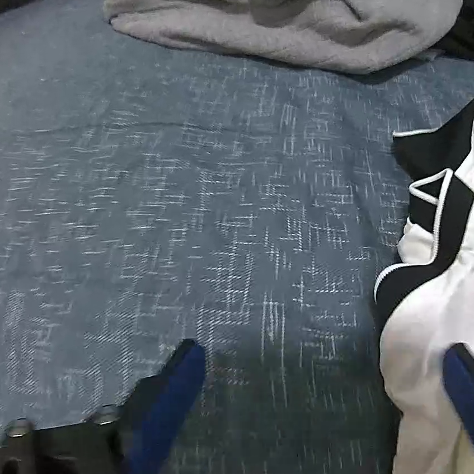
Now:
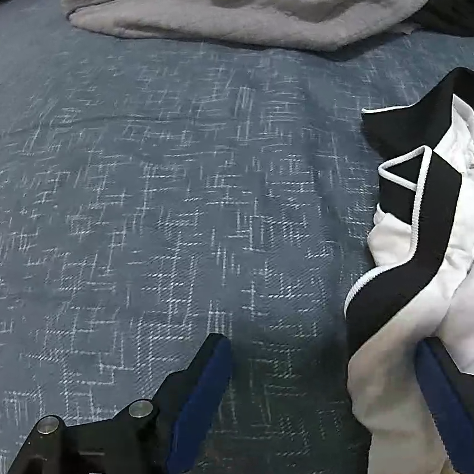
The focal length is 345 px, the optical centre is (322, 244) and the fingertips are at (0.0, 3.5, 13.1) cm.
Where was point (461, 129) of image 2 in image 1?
out of view
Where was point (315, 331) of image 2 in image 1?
[355, 321]
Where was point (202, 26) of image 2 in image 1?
[245, 43]
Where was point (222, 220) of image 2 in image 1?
[274, 224]
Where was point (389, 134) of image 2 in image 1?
[416, 156]
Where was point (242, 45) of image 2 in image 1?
[282, 64]
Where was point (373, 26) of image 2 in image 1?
[402, 53]
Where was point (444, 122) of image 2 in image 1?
[464, 147]
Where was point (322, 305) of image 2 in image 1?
[360, 300]
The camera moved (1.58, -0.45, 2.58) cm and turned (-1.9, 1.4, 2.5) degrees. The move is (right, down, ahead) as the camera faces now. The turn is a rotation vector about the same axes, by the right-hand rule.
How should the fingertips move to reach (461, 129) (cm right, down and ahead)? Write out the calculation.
Same point in image 1: out of view, so can't triangulate
Depth by eye ≈ 16.2 cm
Right of the camera ≈ 7.3 cm
Down from the camera ≈ -6.0 cm
From the fingertips = (right, down, depth) − fingertips = (7.3, -6.0, 16.2) − (0.0, 3.5, 13.1) = (7.3, -9.5, 3.1) cm
Would closing now pinch that exact spot? no
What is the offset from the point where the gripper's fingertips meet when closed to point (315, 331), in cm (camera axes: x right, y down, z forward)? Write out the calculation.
Same point in image 1: (355, 321)
Lens distortion: small
Corrected for the turn = (355, 321) rotated by (1.9, -1.4, -2.5) degrees = (349, 308)
Parallax in x = 349 − 315 = 34 px
Pixels from centre = 349 − 322 = 27 px
Depth = (focal length × move right − pixels from centre × move ahead) ÷ parallax = (345 × 1.58 − 27 × 2.58) ÷ 34 = (545.1 − 69.66) ÷ 34 = 475.44 ÷ 34 = 14.0 cm
Right of the camera = (x − centre x) × depth ÷ focal length = (315 − 322) × 14.0 ÷ 345 = -0.3 cm
Down from the camera = (y − centre y) × depth ÷ focal length = (331 − 244) × 14.0 ÷ 345 = 3.5 cm
From the fingertips = (right, down, depth) − fingertips = (-0.3, 3.5, 14.0) − (0.0, 3.5, 13.1) = (-0.3, 0.0, 0.9) cm
Would closing now pinch that exact spot? maybe
